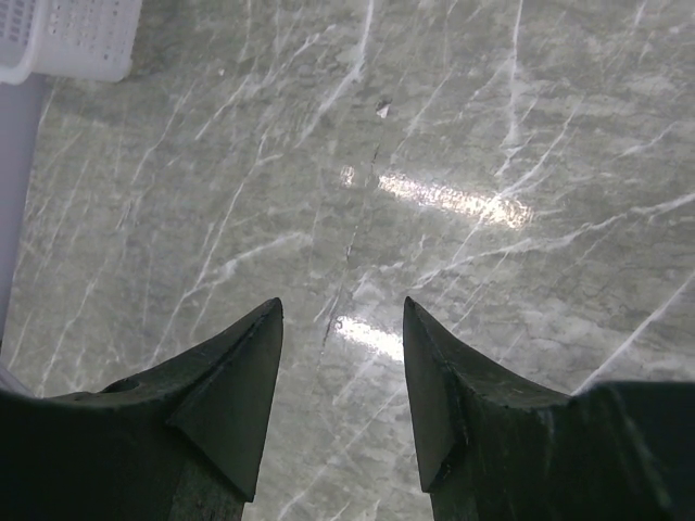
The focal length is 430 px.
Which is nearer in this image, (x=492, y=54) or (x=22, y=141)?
(x=492, y=54)

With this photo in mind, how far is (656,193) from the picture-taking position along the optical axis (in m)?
0.225

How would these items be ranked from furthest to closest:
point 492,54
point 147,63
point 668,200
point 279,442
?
point 147,63 > point 279,442 > point 492,54 > point 668,200

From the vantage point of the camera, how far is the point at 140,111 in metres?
0.447

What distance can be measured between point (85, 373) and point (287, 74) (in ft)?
1.337

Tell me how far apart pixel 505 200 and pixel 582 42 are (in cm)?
9.9

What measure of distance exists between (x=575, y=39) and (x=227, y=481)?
281 mm

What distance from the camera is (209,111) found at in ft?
1.298

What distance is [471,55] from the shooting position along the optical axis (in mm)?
276

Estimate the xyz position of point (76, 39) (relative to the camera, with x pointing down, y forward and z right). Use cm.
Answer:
(-20.1, 38.7, -25.6)

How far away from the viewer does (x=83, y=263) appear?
49.6 centimetres

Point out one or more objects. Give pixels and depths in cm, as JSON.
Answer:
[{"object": "table", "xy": [489, 130], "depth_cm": 27.0}]

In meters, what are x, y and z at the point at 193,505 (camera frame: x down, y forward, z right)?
(0.045, 0.076, -0.029)

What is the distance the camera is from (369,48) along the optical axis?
313mm

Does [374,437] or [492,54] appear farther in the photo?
[374,437]

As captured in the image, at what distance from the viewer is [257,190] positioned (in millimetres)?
364

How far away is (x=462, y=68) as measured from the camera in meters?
0.279

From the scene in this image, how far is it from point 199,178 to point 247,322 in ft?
1.043
